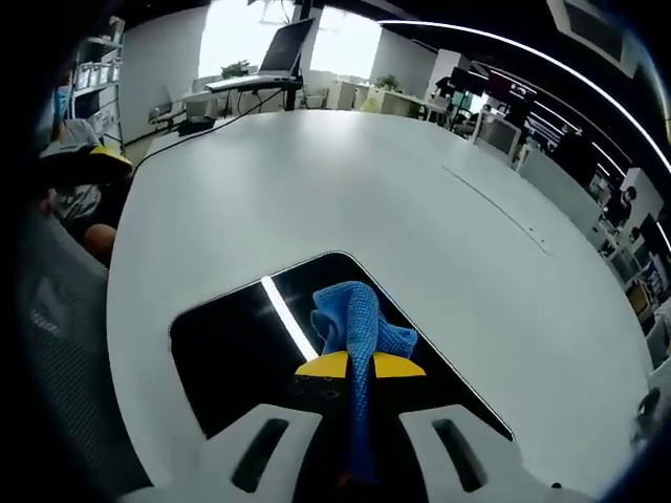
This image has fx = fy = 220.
> Please tell me the depth of the spot at pixel column 284, row 192 as seen from the camera. A rough figure will do. Write numbers in words.
ten inches
> What's the z-distance of the white round-edged table @ column 315, row 178 from the camera? A rough figure will do. Write numbers in words.
eleven inches
> Judging from the image, how far is the spot at pixel column 272, row 262 from the white round-edged table @ column 315, row 178? A rough figure will do. Write numbers in words.
six inches
> I need to know: is the spot at pixel column 272, row 262 over 5 inches from the camera?
yes
> If I'm looking through this camera, how far away is the spot at pixel column 360, row 89? A rough figure will do. Write numbers in words.
one hundred thirty-four inches
> The spot at pixel column 353, row 303 from the spot at pixel column 260, row 130, distance? A rough figure will do. Write numbers in words.
eighteen inches
> Camera-to-spot at pixel column 353, row 303 range? A rough figure will do. Write numbers in words.
five inches
> How far back from the lens is the spot at pixel column 319, row 71? A rough figure will do. Write numbers in words.
one hundred thirty inches
